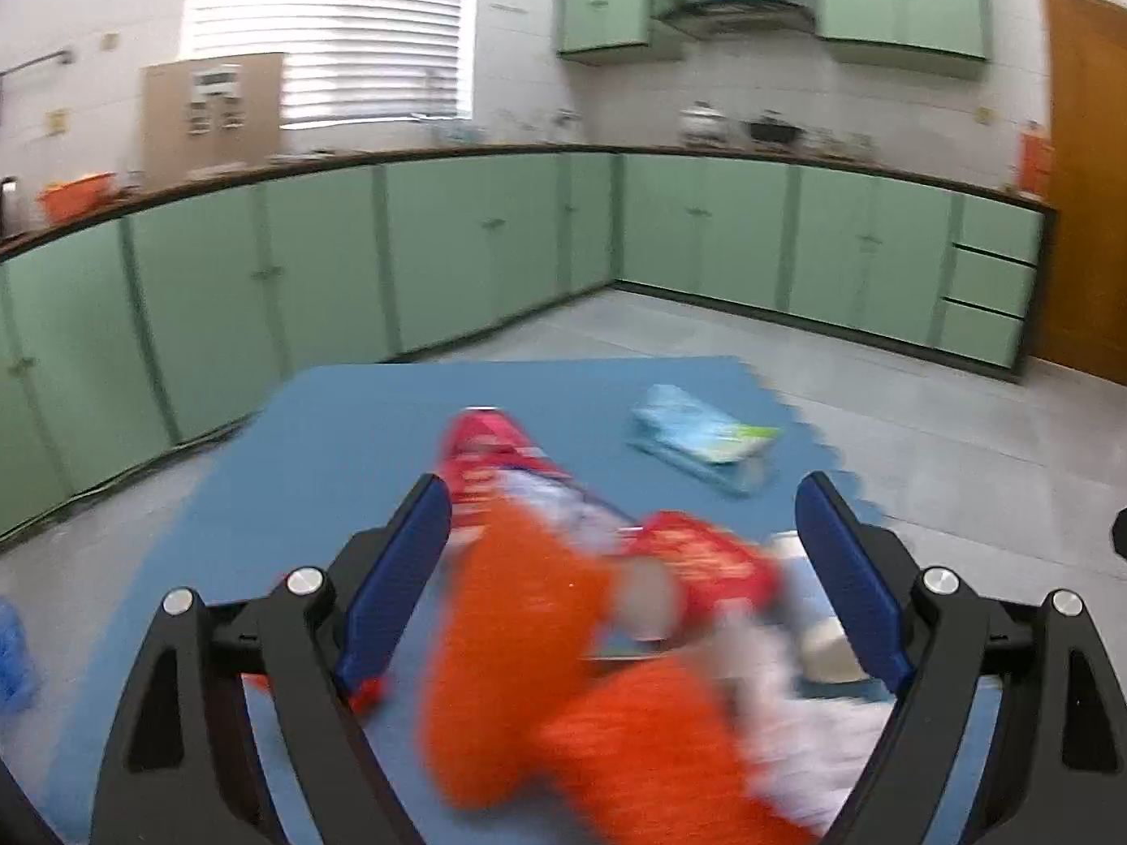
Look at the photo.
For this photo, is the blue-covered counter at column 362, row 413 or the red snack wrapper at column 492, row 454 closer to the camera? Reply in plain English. Of the blue-covered counter at column 362, row 413 and the red snack wrapper at column 492, row 454, the lower depth value goes to the red snack wrapper.
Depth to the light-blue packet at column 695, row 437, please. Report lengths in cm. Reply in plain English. In this image, the depth of the light-blue packet at column 695, row 437 is roughly 39.6 cm.
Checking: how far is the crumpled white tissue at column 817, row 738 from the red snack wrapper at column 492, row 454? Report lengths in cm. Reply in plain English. A string stretched from the crumpled white tissue at column 817, row 738 to the red snack wrapper at column 492, row 454 would measure 26.9 cm.
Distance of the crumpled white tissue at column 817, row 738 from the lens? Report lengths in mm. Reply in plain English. From the lens, the crumpled white tissue at column 817, row 738 is about 142 mm away.
